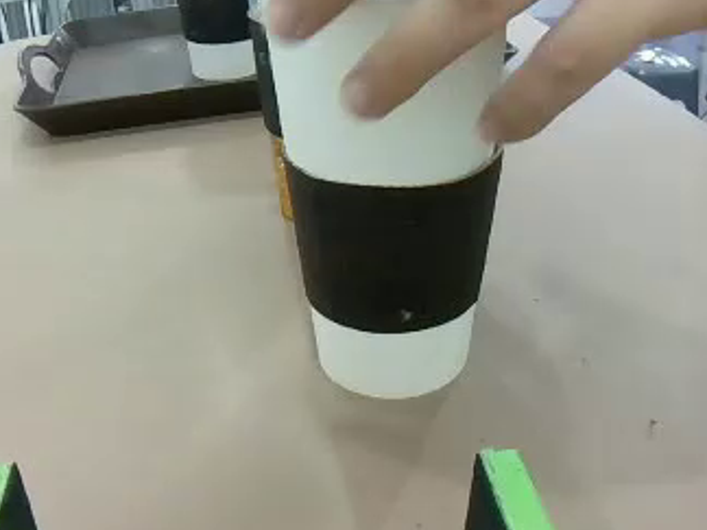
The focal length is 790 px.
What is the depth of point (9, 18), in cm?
232.1
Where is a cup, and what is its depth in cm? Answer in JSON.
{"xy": [391, 193], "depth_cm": 24.5}
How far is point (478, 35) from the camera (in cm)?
18.6
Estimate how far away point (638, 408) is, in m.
0.276
